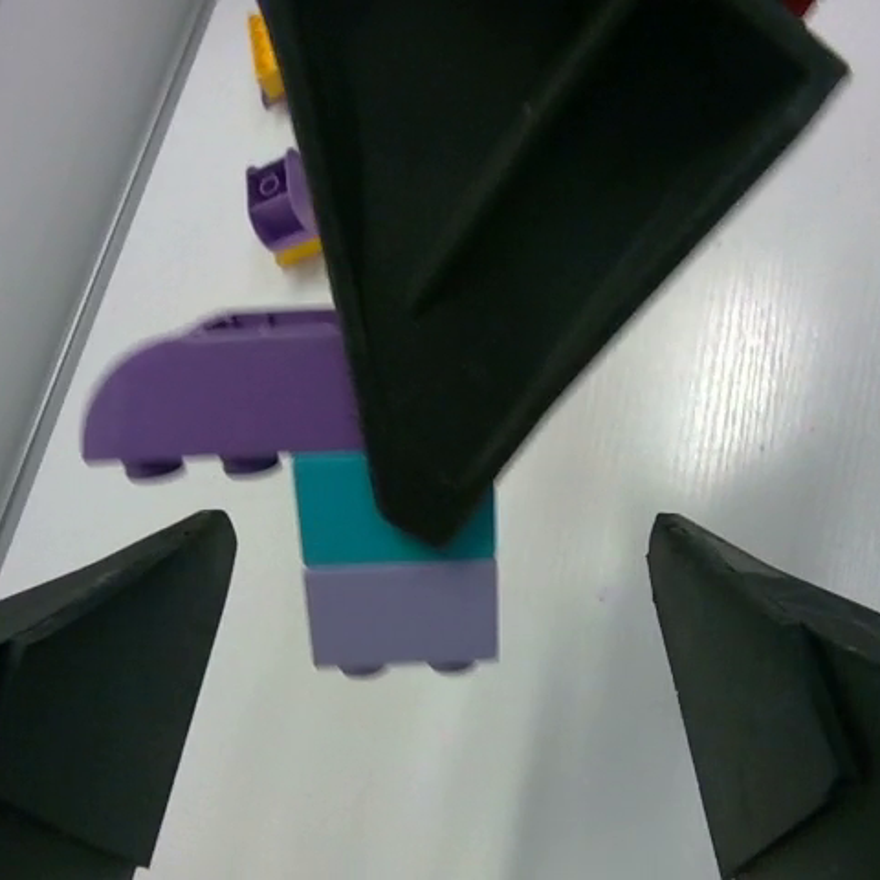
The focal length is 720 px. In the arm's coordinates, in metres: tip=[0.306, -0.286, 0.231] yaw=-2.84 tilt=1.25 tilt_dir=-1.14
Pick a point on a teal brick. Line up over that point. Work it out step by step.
Teal brick: at (336, 517)
Where the gripper would land: (436, 528)
Offset right in the image ≈ 0.001 m
Offset up in the image ≈ -0.007 m
Image right, in the arm's axes = (cos(yaw), sin(yaw)) = (cos(-2.84), sin(-2.84)) = (-0.955, -0.297)
Image up, in the arm's axes = (-sin(yaw), cos(yaw)) = (0.297, -0.955)
Move = offset right × image right + offset up × image up = 0.001 × (-0.955, -0.297) + (-0.007) × (0.297, -0.955) = (-0.003, 0.006) m
Target = tip + move = (0.306, -0.286) + (-0.003, 0.006) = (0.303, -0.280) m
Length of the move = √((-0.003)² + 0.006²) = 0.007 m
Lined up before the move (within 0.02 m)? 0.007 < 0.02, so yes
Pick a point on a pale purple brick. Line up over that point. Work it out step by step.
Pale purple brick: at (402, 615)
Where the gripper would land: (436, 528)
Offset right in the image ≈ 0.006 m (measured parallel to the ground, though from here the point appears left of the landing spot)
Offset up in the image ≈ -0.021 m
Image right, in the arm's axes = (cos(yaw), sin(yaw)) = (cos(-2.84), sin(-2.84)) = (-0.955, -0.297)
Image up, in the arm's axes = (-sin(yaw), cos(yaw)) = (0.297, -0.955)
Move = offset right × image right + offset up × image up = 0.006 × (-0.955, -0.297) + (-0.021) × (0.297, -0.955) = (-0.012, 0.018) m
Target = tip + move = (0.306, -0.286) + (-0.012, 0.018) = (0.294, -0.268) m
Length of the move = √((-0.012)² + 0.018²) = 0.022 m
Lined up before the move (within 0.02 m)? 0.022 ≥ 0.02, so no
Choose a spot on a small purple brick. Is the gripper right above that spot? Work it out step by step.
Small purple brick: at (274, 193)
Where the gripper would land: (436, 528)
Offset right in the image ≈ -0.187 m
Offset up in the image ≈ 0.264 m
Image right, in the arm's axes = (cos(yaw), sin(yaw)) = (cos(-2.84), sin(-2.84)) = (-0.955, -0.297)
Image up, in the arm's axes = (-sin(yaw), cos(yaw)) = (0.297, -0.955)
Move = offset right × image right + offset up × image up = -0.187 × (-0.955, -0.297) + 0.264 × (0.297, -0.955) = (0.257, -0.197) m
Target = tip + move = (0.306, -0.286) + (0.257, -0.197) = (0.563, -0.483) m
Length of the move = √(0.257² + (-0.197)²) = 0.324 m
Lined up (within 0.02 m)? 0.324 ≥ 0.02, so no
